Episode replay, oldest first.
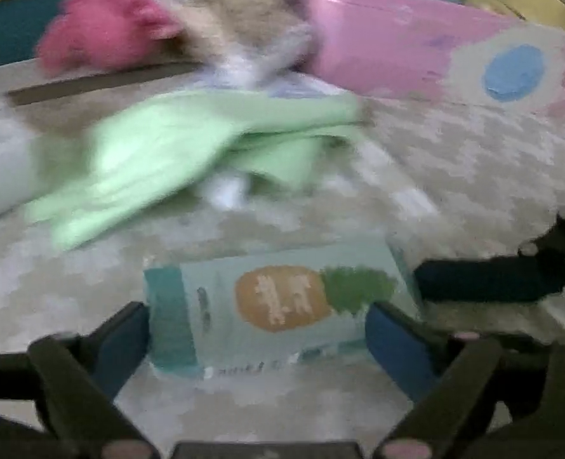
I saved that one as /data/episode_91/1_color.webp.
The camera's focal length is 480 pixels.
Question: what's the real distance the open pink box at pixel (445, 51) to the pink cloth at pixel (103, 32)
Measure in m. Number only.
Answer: 0.201

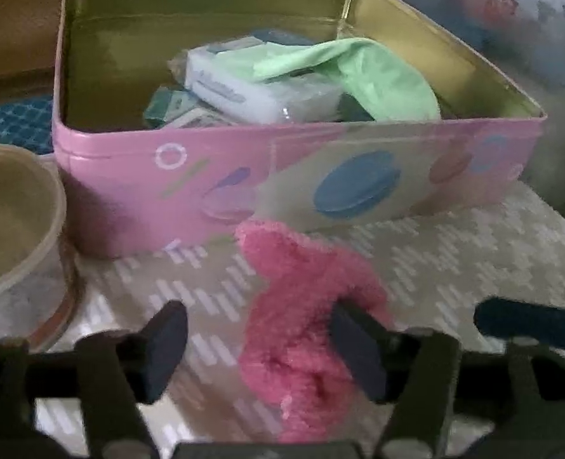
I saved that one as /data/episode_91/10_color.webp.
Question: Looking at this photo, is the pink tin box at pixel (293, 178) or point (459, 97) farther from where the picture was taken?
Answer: point (459, 97)

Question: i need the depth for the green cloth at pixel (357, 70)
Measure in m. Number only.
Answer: 0.291

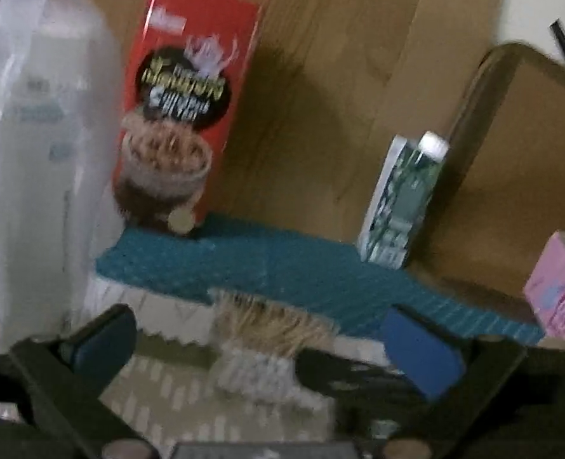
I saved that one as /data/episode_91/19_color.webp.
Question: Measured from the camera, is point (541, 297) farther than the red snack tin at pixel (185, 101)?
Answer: yes

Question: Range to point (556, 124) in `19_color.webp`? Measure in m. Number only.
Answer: 0.459

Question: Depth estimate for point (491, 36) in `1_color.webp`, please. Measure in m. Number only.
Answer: 0.255

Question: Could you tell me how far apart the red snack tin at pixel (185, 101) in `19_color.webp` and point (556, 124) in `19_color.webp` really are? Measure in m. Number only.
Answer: 0.402

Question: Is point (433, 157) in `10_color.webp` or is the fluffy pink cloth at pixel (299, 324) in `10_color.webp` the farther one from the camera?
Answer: point (433, 157) in `10_color.webp`

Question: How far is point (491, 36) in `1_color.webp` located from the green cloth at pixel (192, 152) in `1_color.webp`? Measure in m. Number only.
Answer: 0.203

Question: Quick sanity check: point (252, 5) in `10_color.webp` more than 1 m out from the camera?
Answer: no

